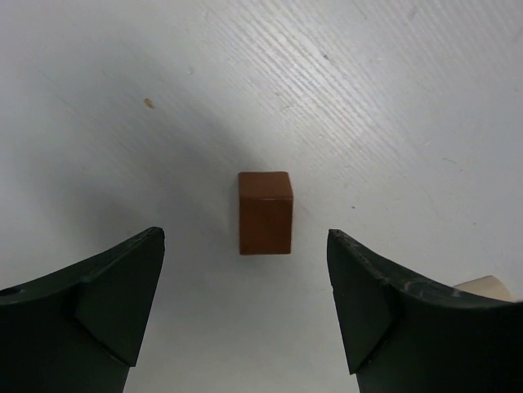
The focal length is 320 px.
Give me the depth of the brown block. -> ~178 millimeters.
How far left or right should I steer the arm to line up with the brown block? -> 11 millimeters to the right.
